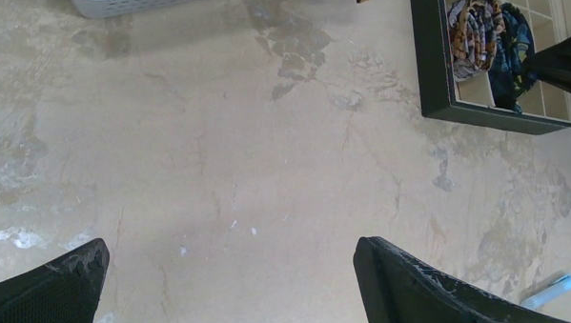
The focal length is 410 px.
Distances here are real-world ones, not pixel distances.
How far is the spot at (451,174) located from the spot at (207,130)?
It comes to 32.7 cm.

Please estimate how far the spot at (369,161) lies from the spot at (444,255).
Straight line: 15.3 cm.

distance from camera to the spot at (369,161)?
About 47.8 cm from the camera.

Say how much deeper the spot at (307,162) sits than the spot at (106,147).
Estimated 9.5 cm.

